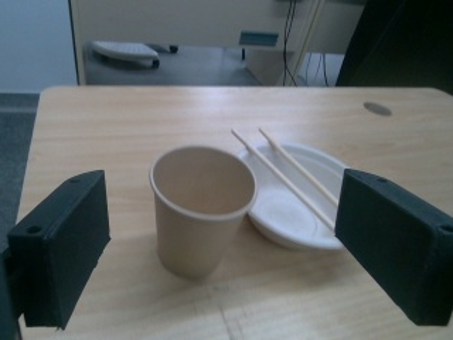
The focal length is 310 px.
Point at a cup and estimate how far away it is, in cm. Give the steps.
Location: (203, 180)
Edges: (160, 260), (221, 150)
Apparent span = √((221 - 160)² + (260 - 150)²) = 126 px
Physical span ≈ 9.7 cm
Distance from the camera = focal length · physical span / apparent span = 310 · 9.7 / 126 = 23.9 cm
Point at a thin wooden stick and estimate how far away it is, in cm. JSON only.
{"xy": [252, 149], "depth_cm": 29.6}
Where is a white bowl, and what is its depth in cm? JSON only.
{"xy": [297, 237], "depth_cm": 22.8}
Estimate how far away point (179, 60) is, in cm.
210.9
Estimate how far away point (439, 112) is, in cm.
56.7
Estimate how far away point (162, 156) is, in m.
0.22
